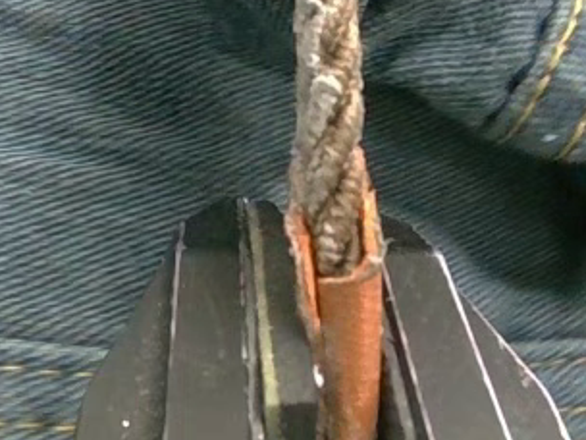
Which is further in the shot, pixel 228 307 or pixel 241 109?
pixel 241 109

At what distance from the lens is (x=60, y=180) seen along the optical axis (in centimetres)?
9.1

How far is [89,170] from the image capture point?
0.094 m

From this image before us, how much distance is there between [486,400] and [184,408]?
0.083 ft

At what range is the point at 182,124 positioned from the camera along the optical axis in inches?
4.04

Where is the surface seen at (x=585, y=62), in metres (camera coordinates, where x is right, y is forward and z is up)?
(0.036, 0.093, 0.019)

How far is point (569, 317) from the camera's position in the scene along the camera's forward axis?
11.8 centimetres

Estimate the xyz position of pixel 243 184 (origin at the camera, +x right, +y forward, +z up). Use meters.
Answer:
(-0.007, 0.103, 0.005)

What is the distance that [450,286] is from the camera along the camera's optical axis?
75 mm

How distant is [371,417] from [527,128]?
0.049 metres

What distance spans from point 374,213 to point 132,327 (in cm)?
2.9

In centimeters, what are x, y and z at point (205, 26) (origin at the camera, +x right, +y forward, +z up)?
(-1.3, 10.7, 2.8)

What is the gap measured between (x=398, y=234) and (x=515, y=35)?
0.028 meters

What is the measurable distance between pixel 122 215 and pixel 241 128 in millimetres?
22

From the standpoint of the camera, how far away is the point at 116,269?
9.1cm

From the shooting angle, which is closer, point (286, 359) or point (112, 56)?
point (286, 359)

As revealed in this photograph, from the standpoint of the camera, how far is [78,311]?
0.286 feet

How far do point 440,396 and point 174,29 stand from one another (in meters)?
0.065

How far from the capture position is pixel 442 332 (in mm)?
70

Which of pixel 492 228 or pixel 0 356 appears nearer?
pixel 0 356

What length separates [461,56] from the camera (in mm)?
92
